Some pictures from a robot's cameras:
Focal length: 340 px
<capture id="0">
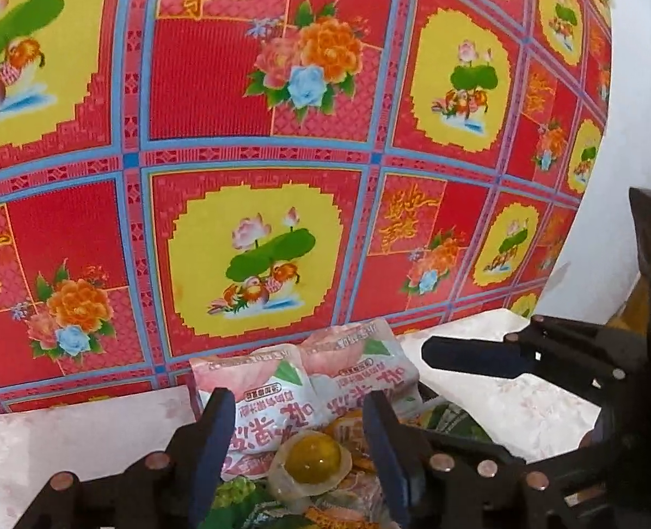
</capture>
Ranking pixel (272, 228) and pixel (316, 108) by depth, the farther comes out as pixel (272, 228).
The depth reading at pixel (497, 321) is 35 cm.
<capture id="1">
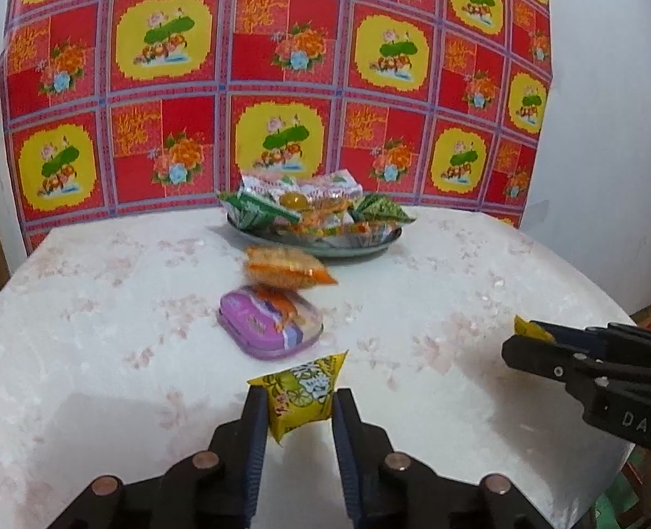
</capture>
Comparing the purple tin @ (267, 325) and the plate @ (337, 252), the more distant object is the plate.
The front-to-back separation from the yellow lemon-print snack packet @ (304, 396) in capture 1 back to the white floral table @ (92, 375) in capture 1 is 3 cm.
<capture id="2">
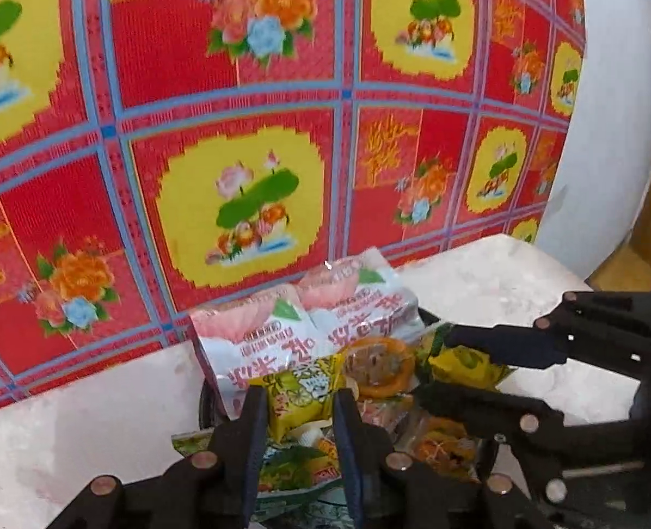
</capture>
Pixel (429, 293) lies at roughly 28 cm from the camera.
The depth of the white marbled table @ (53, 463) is 13 cm.
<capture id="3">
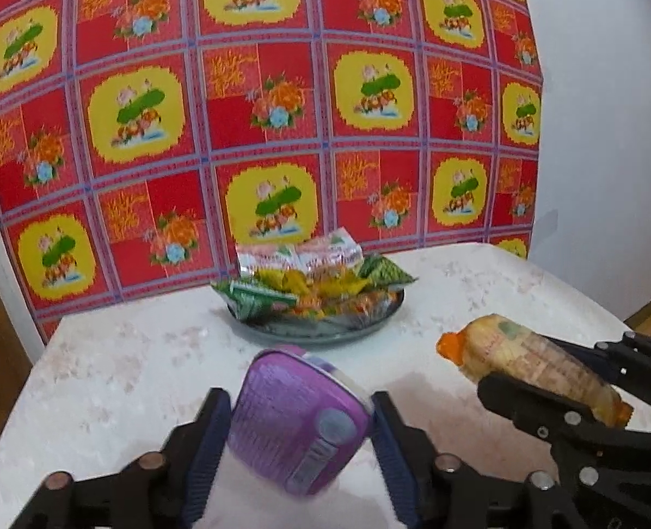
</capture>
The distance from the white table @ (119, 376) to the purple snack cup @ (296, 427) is 22 cm.
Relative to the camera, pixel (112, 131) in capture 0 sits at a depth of 13 cm.
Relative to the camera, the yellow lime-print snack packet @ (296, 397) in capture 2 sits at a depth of 11 cm.
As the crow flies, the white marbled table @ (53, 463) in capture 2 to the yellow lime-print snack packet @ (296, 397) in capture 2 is 17 cm.
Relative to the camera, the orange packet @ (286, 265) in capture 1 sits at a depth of 18 cm.
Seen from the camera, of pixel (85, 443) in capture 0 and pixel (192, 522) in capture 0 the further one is pixel (85, 443) in capture 0.
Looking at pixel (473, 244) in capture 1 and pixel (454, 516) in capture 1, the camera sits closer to pixel (454, 516) in capture 1.
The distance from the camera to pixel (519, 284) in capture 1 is 30 cm.
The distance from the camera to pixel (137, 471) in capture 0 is 6 cm.
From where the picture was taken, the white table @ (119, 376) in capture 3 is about 24 cm away.
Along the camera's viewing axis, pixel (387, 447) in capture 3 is 9 cm out.
